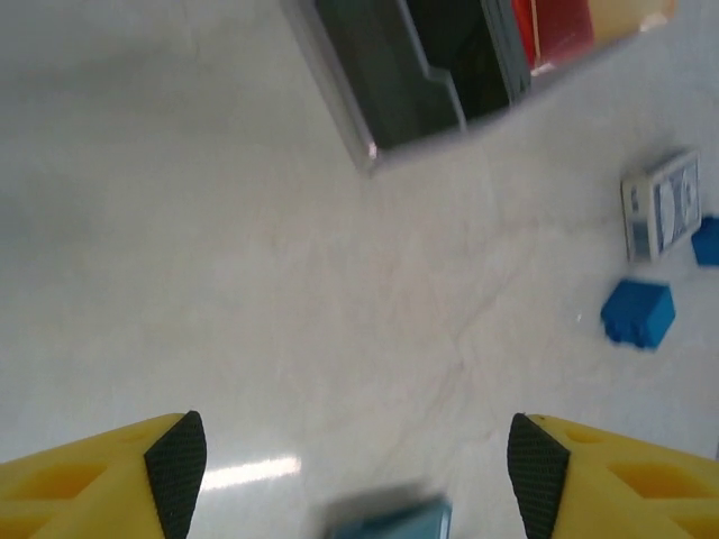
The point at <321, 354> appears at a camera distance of 0.186 m.
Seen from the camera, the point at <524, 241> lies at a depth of 0.258 m.
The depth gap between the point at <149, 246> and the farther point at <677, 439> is 0.296 m.
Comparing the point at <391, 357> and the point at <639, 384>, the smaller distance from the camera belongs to the point at <391, 357>.
